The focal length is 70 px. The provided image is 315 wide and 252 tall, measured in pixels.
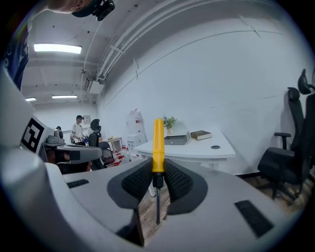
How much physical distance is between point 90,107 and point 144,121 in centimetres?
490.7

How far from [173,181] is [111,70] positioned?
3.881m

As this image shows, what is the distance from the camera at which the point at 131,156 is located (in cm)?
147.2

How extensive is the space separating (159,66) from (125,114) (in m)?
1.482

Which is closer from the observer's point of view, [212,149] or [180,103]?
[212,149]

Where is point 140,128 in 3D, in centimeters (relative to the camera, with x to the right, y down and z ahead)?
(-39.2, 9.4, 157.5)

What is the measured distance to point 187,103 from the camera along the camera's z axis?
998 millimetres

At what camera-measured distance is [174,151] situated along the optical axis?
0.571 metres

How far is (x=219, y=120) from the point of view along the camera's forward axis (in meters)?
0.781

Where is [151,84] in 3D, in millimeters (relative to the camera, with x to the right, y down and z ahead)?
(-132, -757, 1328)

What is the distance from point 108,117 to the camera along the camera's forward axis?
2.911 meters

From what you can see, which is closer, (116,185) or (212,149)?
(116,185)

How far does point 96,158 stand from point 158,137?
0.464 feet

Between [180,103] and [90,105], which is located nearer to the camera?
[180,103]

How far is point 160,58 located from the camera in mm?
1137

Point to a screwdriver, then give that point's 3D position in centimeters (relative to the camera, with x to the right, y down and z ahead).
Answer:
(158, 147), at (-0.1, 3.7, 11.4)

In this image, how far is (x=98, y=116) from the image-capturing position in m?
4.072

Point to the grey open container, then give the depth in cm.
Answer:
(176, 139), 68.1 cm

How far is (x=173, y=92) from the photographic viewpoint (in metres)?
1.095
